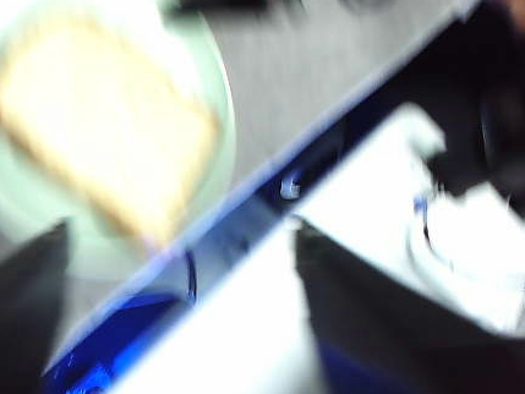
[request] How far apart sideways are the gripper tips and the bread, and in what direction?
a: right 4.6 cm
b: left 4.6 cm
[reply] b: left 4.6 cm
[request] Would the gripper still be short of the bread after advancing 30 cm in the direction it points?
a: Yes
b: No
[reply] b: No
